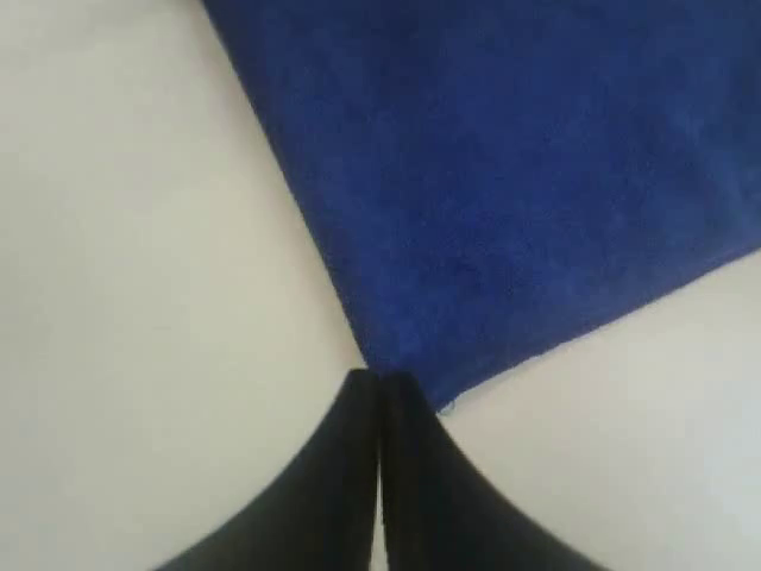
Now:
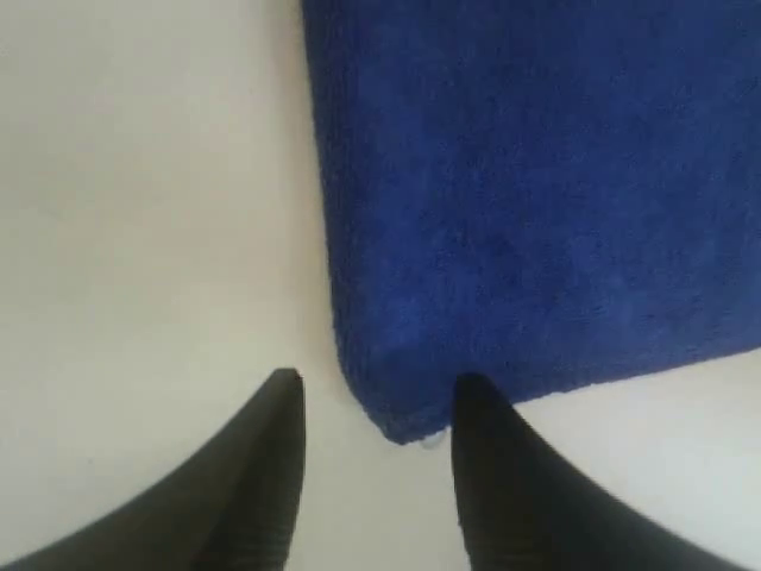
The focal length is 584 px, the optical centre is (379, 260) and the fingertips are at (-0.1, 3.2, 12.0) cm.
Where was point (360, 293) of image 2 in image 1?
[370, 324]
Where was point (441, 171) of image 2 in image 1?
[400, 231]
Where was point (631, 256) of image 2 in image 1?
[559, 244]
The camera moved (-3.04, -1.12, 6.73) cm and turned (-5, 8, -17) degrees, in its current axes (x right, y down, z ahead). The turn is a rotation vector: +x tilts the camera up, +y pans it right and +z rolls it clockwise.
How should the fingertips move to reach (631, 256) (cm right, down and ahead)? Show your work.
Match in image 1: (559, 244)
Lens distortion: small
Without the rotation = (559, 244) rotated by (5, -8, 17) degrees = (479, 235)
Shift in x = 479 - 631 = -152 px
Pixels from centre = 479 - 379 = 100 px
Depth = (focal length * move right - pixels from centre * move ahead) / shift = (584 * (-3.04) - 100 * 6.73) / (-152) = (-1775.36 - 673) / (-152) = -2448.36 / (-152) = 16.1 cm
Right of the camera = (x - centre x) * depth / focal length = (631 - 379) * 16.1 / 584 = 6.9 cm
Down from the camera = (y - centre y) * depth / focal length = (256 - 260) * 16.1 / 584 = -0.1 cm
From the fingertips = (right, down, depth) - fingertips = (6.9, -0.1, 16.1) - (-0.1, 3.2, 12.0) = (7.0, -3.3, 4.1) cm
Between the fingers? no
